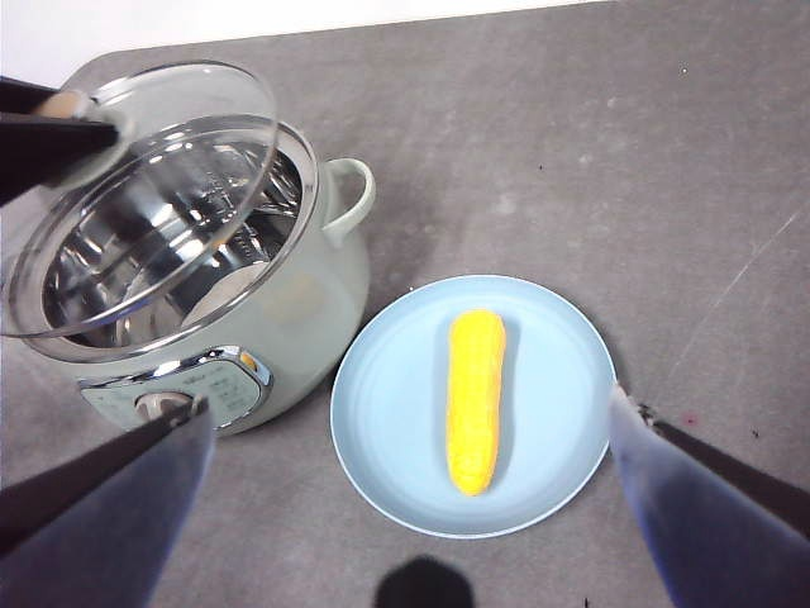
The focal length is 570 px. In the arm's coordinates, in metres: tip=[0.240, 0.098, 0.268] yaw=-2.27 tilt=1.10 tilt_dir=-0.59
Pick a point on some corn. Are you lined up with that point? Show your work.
Corn: at (477, 399)
Where the gripper would land if lowered vertically: below the image
Error right in the image ≈ -0.002 m
Error up in the image ≈ 0.131 m
Image right, in the arm's axes = (cos(yaw), sin(yaw)) = (cos(-2.27), sin(-2.27)) = (-0.644, -0.765)
Image up, in the arm's axes = (-sin(yaw), cos(yaw)) = (0.765, -0.644)
Move = error right · image right + error up · image up = -0.002 · (-0.644, -0.765) + 0.131 · (0.765, -0.644) = (0.102, -0.083) m
New position = tip + move = (0.240, 0.098) + (0.102, -0.083) = (0.342, 0.015) m
Distance to move = √(0.102² + (-0.083)²) = 0.132 m
Lined up (within 0.02 m)? 0.132 ≥ 0.02, so no
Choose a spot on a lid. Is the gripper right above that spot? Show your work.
Lid: at (141, 190)
Where the gripper would land if lowered vertically: below the image
Error right in the image ≈ -0.262 m
Error up in the image ≈ 0.316 m
Image right, in the arm's axes = (cos(yaw), sin(yaw)) = (cos(-2.27), sin(-2.27)) = (-0.644, -0.765)
Image up, in the arm's axes = (-sin(yaw), cos(yaw)) = (0.765, -0.644)
Move = error right · image right + error up · image up = -0.262 · (-0.644, -0.765) + 0.316 · (0.765, -0.644) = (0.410, -0.003) m
New position = tip + move = (0.240, 0.098) + (0.410, -0.003) = (0.650, 0.095) m
Distance to move = √(0.410² + (-0.003)²) = 0.410 m
Lined up (within 0.02 m)? 0.410 ≥ 0.02, so no
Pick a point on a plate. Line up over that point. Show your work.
Plate: at (544, 432)
Where the gripper would land if lowered vertically: below the image
Error right in the image ≈ 0.038 m
Error up in the image ≈ 0.120 m
Image right, in the arm's axes = (cos(yaw), sin(yaw)) = (cos(-2.27), sin(-2.27)) = (-0.644, -0.765)
Image up, in the arm's axes = (-sin(yaw), cos(yaw)) = (0.765, -0.644)
Move = error right · image right + error up · image up = 0.038 · (-0.644, -0.765) + 0.120 · (0.765, -0.644) = (0.067, -0.106) m
New position = tip + move = (0.240, 0.098) + (0.067, -0.106) = (0.307, -0.008) m
Distance to move = √(0.067² + (-0.106)²) = 0.125 m
Lined up to begin with (within 0.02 m)? 0.125 ≥ 0.02, so no
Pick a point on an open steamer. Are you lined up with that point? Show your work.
Open steamer: at (305, 305)
Where the gripper would land if lowered vertically: below the image
Error right in the image ≈ -0.110 m
Error up in the image ≈ 0.187 m
Image right, in the arm's axes = (cos(yaw), sin(yaw)) = (cos(-2.27), sin(-2.27)) = (-0.644, -0.765)
Image up, in the arm's axes = (-sin(yaw), cos(yaw)) = (0.765, -0.644)
Move = error right · image right + error up · image up = -0.110 · (-0.644, -0.765) + 0.187 · (0.765, -0.644) = (0.214, -0.036) m
New position = tip + move = (0.240, 0.098) + (0.214, -0.036) = (0.454, 0.062) m
Distance to move = √(0.214² + (-0.036)²) = 0.217 m
Lined up (within 0.02 m)? 0.217 ≥ 0.02, so no
